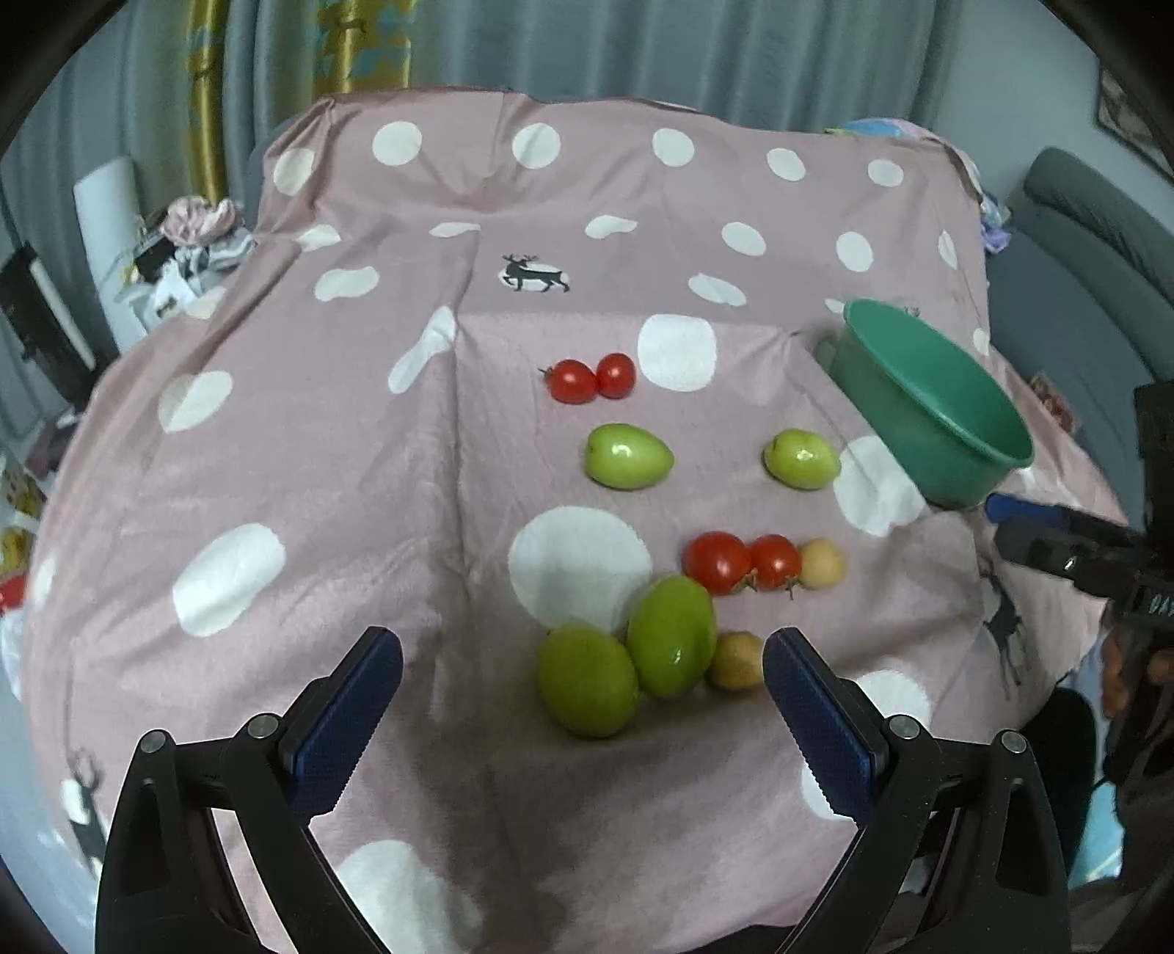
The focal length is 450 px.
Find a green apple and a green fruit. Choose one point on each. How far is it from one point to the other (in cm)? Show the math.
Green apple: at (800, 459), depth ≈ 24.3 cm
Green fruit: at (621, 459), depth ≈ 22.3 cm
Difference in the image plane ≈ 10.9 cm
Depth difference = 24.3 - 22.3 = 2.0 cm
Straight-line distance = sqrt(difference in the image plane^2 + depth difference^2) = sqrt(10.9^2 + 2.0^2) = 11.1 cm
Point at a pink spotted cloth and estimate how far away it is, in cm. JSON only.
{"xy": [336, 448], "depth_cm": 23.5}
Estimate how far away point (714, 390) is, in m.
0.319
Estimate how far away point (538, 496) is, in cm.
23.2
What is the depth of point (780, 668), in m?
0.097
